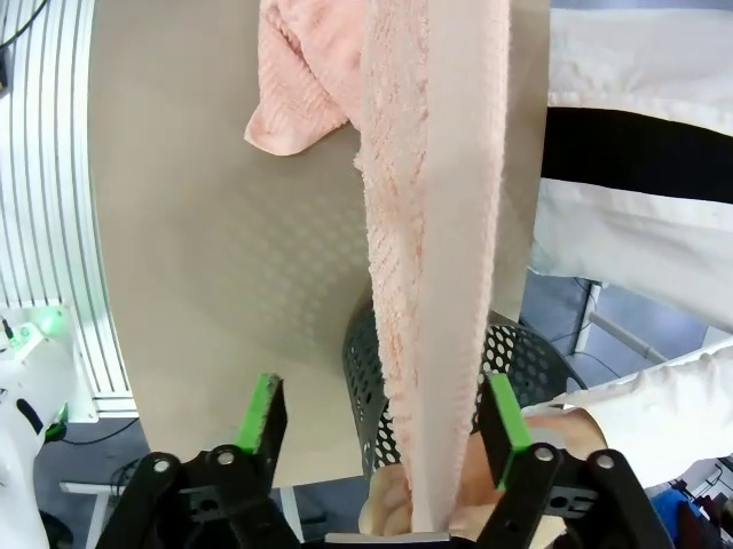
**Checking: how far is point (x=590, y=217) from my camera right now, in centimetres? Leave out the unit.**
49.8

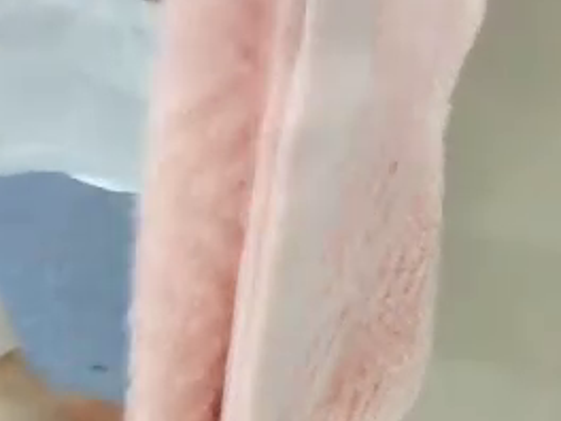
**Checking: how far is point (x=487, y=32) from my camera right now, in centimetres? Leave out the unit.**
56.8

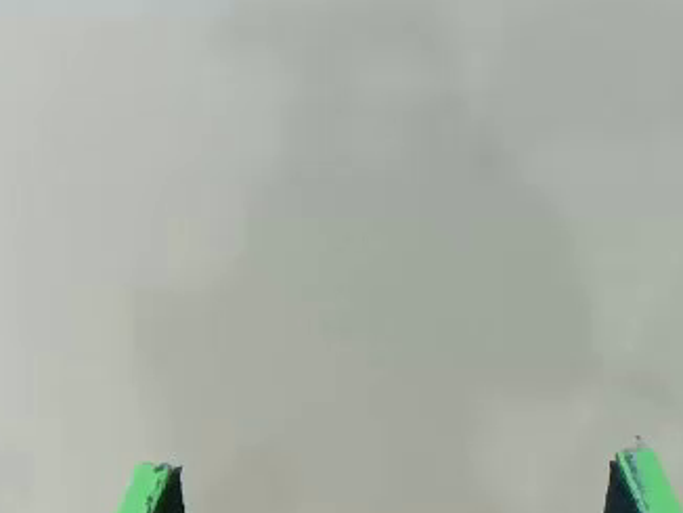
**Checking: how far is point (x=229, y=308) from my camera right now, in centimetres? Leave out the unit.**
26.6

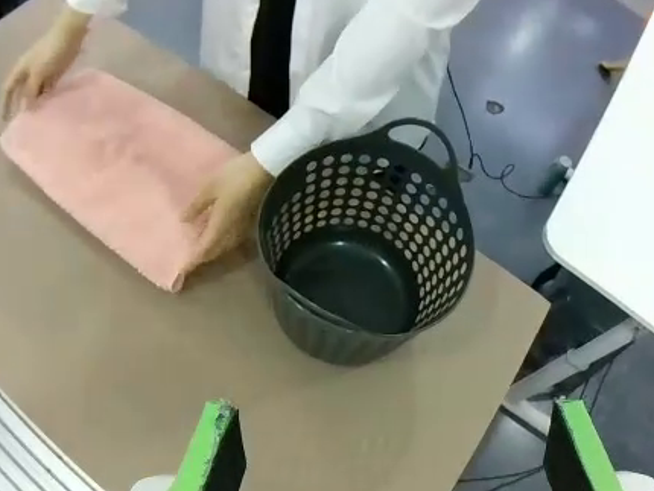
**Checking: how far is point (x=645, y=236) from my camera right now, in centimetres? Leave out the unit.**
89.9

